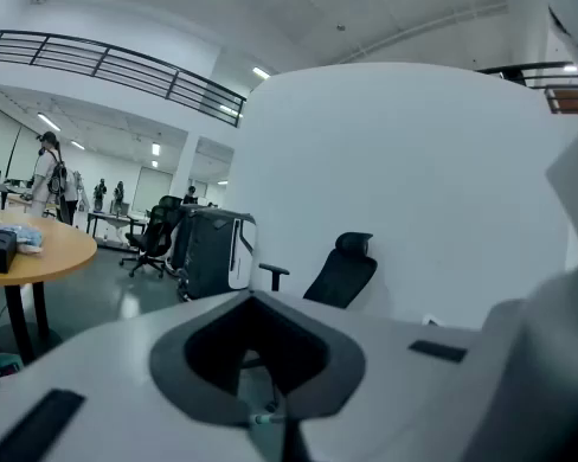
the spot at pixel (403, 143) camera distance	3.8 ft.
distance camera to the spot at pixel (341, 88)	5.1 ft.
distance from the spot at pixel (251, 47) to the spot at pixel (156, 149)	11.2 ft.
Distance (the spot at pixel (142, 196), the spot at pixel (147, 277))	13.3 ft.
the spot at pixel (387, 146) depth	4.0 ft.
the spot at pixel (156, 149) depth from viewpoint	10.8 ft.
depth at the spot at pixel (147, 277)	6.1 ft.
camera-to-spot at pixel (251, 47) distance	9.2 ft.
